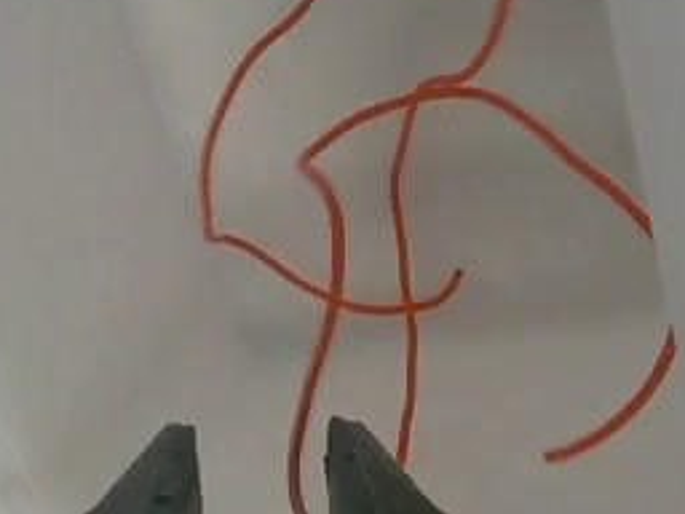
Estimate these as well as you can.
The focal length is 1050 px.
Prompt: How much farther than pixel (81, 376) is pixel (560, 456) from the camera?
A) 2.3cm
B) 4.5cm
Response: B) 4.5cm

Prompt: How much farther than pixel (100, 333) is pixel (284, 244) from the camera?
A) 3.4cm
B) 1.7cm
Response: A) 3.4cm

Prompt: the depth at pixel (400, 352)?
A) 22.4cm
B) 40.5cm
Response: A) 22.4cm

